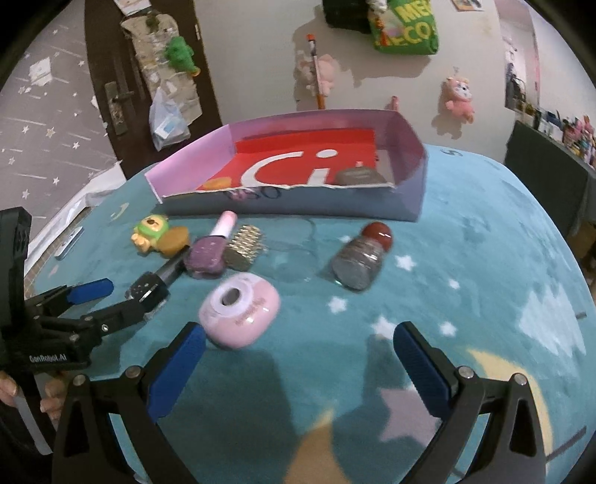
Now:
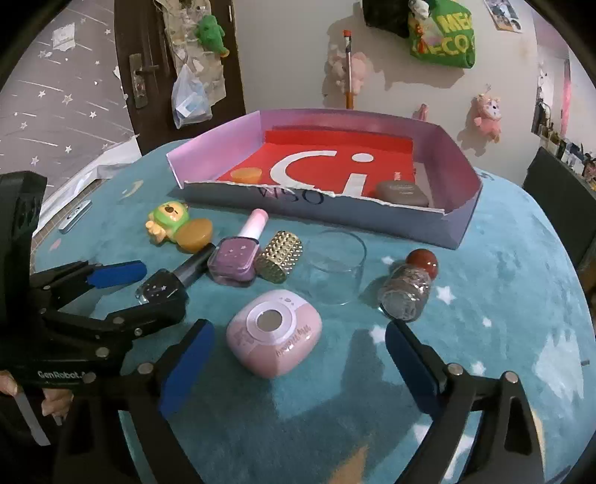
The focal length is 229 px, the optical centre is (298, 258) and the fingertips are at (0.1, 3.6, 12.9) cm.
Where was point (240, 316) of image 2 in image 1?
[207, 298]
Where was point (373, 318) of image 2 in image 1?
[331, 290]
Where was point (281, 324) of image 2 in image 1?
[240, 299]
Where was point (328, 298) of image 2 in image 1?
[289, 278]
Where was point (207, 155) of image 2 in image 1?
[183, 171]
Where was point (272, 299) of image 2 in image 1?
[233, 280]
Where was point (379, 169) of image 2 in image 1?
[341, 161]
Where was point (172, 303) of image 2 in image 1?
[150, 297]
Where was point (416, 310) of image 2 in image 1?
[369, 276]
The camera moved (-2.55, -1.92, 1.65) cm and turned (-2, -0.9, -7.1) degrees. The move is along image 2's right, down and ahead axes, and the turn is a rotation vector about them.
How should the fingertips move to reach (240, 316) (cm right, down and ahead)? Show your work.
Same point in image 1: (207, 298)
Lens distortion: small
Corrected for the turn = (207, 298) rotated by (2, 0.9, 7.1) degrees = (208, 278)
Disparity in y = 278 - 316 = -38 px
Pixels from centre = 278 - 258 = 20 px
Depth = (focal length · move down - pixels from centre · move ahead) / disparity = (229 · (-1.92) - 20 · 1.65) / (-38) = (-439.68 - 33) / (-38) = -472.68 / (-38) = 12.4 cm
Right of the camera ≈ -3.3 cm
Down from the camera ≈ 3.3 cm
From the fingertips = (right, down, depth) - fingertips = (-3.3, 3.3, 12.4) - (0.1, 3.6, 12.9) = (-3.4, -0.3, -0.5) cm
Between the fingers? maybe
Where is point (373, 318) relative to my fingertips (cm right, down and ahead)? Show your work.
Same point in image 1: (331, 290)
Lens distortion: too large to triangulate
Depth ≈ 13.8 cm
Right of the camera ≈ 4.8 cm
Down from the camera ≈ 3.8 cm
From the fingertips = (right, down, depth) - fingertips = (4.8, 3.8, 13.8) - (0.1, 3.6, 12.9) = (4.7, 0.2, 0.9) cm
Between the fingers? maybe
